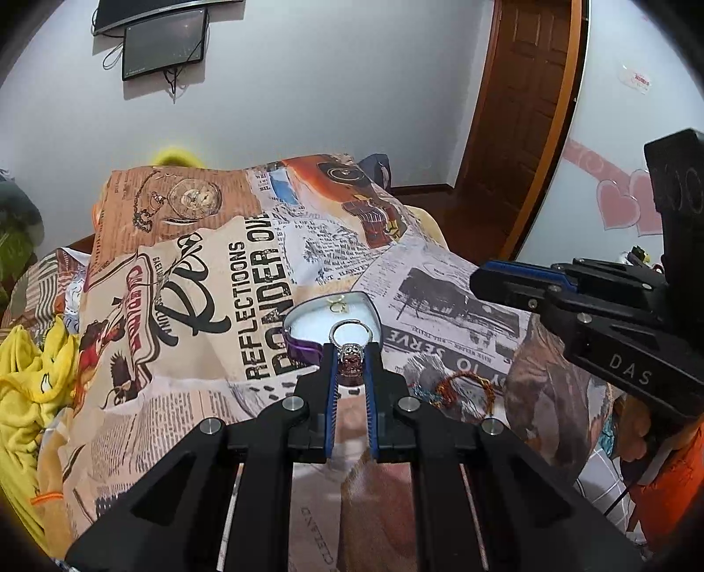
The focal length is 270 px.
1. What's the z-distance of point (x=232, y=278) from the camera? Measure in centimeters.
32.6
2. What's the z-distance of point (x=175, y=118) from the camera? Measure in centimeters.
90.2
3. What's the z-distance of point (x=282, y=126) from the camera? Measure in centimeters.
123.6
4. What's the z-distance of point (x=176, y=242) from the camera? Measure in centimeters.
41.4
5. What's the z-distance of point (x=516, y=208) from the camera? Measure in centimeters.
160.6
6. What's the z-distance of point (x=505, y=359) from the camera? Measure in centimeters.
25.9
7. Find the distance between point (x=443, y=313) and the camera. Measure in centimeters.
31.5
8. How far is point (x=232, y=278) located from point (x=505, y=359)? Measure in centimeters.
34.5
